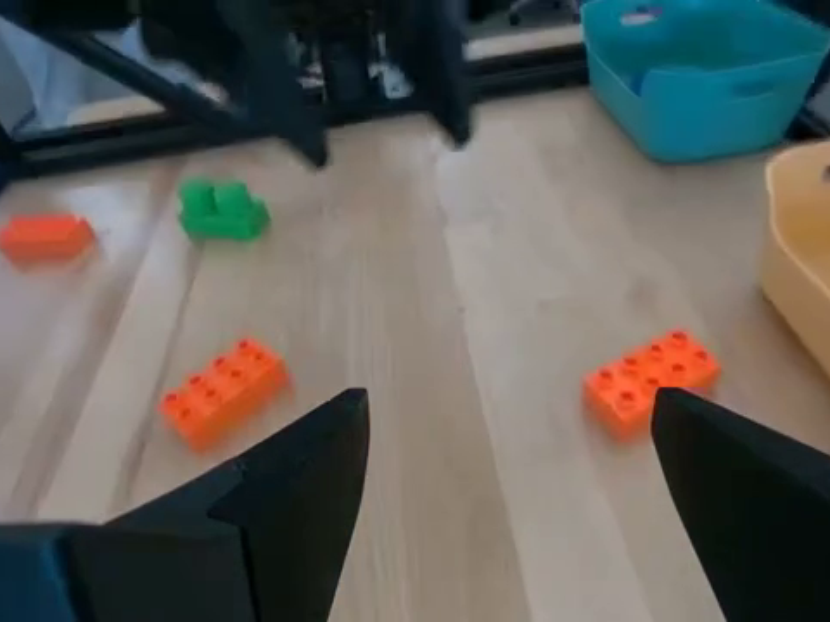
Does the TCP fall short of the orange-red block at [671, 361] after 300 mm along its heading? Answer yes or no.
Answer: No
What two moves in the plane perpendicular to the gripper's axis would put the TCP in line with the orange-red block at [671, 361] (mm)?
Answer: Right by 97 mm / down by 67 mm
